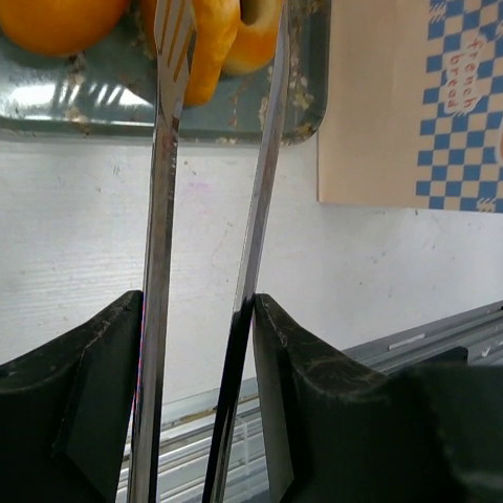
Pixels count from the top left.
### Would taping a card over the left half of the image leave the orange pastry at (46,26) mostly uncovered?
no

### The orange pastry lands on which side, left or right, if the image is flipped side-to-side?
right

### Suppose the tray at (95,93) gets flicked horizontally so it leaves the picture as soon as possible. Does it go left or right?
left

